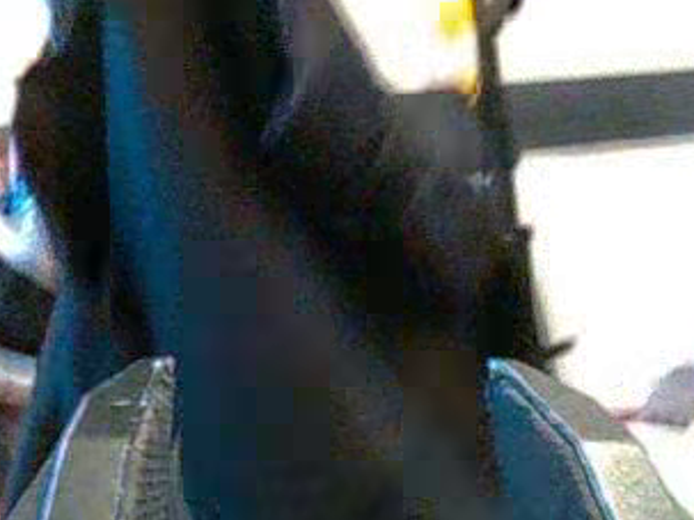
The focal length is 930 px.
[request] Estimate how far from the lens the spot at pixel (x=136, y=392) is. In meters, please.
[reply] Somewhere near 0.10 m.
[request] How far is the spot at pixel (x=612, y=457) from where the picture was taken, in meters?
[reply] The camera is 0.09 m from the spot at pixel (x=612, y=457).
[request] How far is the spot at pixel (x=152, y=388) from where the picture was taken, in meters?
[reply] Around 0.10 m.
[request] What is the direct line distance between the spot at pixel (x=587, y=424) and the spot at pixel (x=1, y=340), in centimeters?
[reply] Roughly 29 cm.
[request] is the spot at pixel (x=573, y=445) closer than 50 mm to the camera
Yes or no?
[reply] No.
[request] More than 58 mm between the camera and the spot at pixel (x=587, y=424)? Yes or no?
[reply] Yes.
